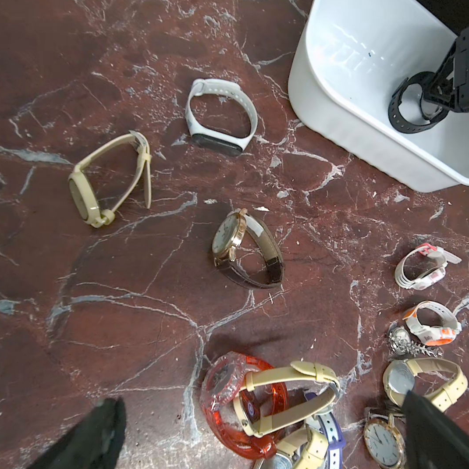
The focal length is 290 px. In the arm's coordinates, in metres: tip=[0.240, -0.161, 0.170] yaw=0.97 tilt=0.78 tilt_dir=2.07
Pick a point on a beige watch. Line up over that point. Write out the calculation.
Beige watch: at (107, 181)
Spot straight below the gripper: (183, 349)
Error right in the image ≈ -0.067 m
Error up in the image ≈ 0.124 m
Image right, in the arm's axes = (cos(yaw), sin(yaw)) = (cos(0.97), sin(0.97)) = (0.565, 0.825)
Image up, in the arm's axes = (-sin(yaw), cos(yaw)) = (-0.825, 0.565)
Move = error right × image right + error up × image up = -0.067 × (0.565, 0.825) + 0.124 × (-0.825, 0.565) = (-0.140, 0.015) m
Target = tip + move = (0.240, -0.161) + (-0.140, 0.015) = (0.100, -0.146) m
Distance to move = √((-0.140)² + 0.015²) = 0.141 m
Already lined up (within 0.02 m)? 0.141 ≥ 0.02, so no
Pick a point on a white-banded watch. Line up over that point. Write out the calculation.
White-banded watch: at (221, 117)
Spot straight below the gripper: (183, 349)
Error right in the image ≈ 0.024 m
Error up in the image ≈ 0.197 m
Image right, in the arm's axes = (cos(yaw), sin(yaw)) = (cos(0.97), sin(0.97)) = (0.565, 0.825)
Image up, in the arm's axes = (-sin(yaw), cos(yaw)) = (-0.825, 0.565)
Move = error right × image right + error up × image up = 0.024 × (0.565, 0.825) + 0.197 × (-0.825, 0.565) = (-0.149, 0.131) m
Target = tip + move = (0.240, -0.161) + (-0.149, 0.131) = (0.091, -0.030) m
Distance to move = √((-0.149)² + 0.131²) = 0.198 m
Already lined up (within 0.02 m)? 0.198 ≥ 0.02, so no
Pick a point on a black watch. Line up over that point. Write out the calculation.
Black watch: at (400, 110)
Spot straight below the gripper: (183, 349)
Error right in the image ≈ 0.246 m
Error up in the image ≈ 0.253 m
Image right, in the arm's axes = (cos(yaw), sin(yaw)) = (cos(0.97), sin(0.97)) = (0.565, 0.825)
Image up, in the arm's axes = (-sin(yaw), cos(yaw)) = (-0.825, 0.565)
Move = error right × image right + error up × image up = 0.246 × (0.565, 0.825) + 0.253 × (-0.825, 0.565) = (-0.070, 0.346) m
Target = tip + move = (0.240, -0.161) + (-0.070, 0.346) = (0.170, 0.185) m
Distance to move = √((-0.070)² + 0.346²) = 0.353 m
Already lined up (within 0.02 m)? 0.353 ≥ 0.02, so no
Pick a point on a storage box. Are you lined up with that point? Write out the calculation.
Storage box: at (339, 126)
Spot straight below the gripper: (183, 349)
Error right in the image ≈ 0.131 m
Error up in the image ≈ 0.191 m
Image right, in the arm's axes = (cos(yaw), sin(yaw)) = (cos(0.97), sin(0.97)) = (0.565, 0.825)
Image up, in the arm's axes = (-sin(yaw), cos(yaw)) = (-0.825, 0.565)
Move = error right × image right + error up × image up = 0.131 × (0.565, 0.825) + 0.191 × (-0.825, 0.565) = (-0.084, 0.216) m
Target = tip + move = (0.240, -0.161) + (-0.084, 0.216) = (0.156, 0.055) m
Distance to move = √((-0.084)² + 0.216²) = 0.232 m
Lined up (within 0.02 m)? 0.232 ≥ 0.02, so no
